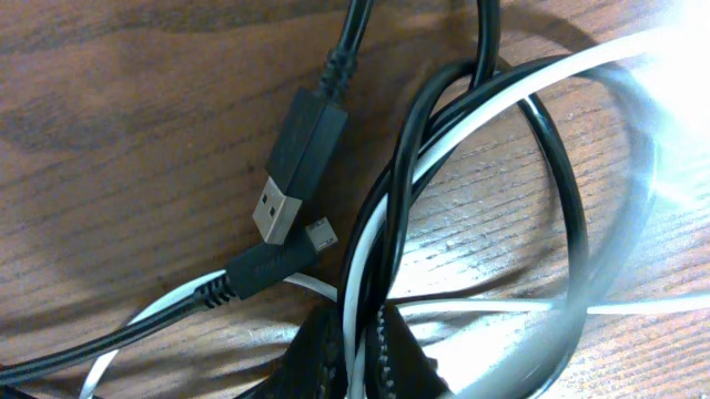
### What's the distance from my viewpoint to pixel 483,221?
96 millimeters

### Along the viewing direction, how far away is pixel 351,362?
86 millimeters

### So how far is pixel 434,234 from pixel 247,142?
53 millimeters

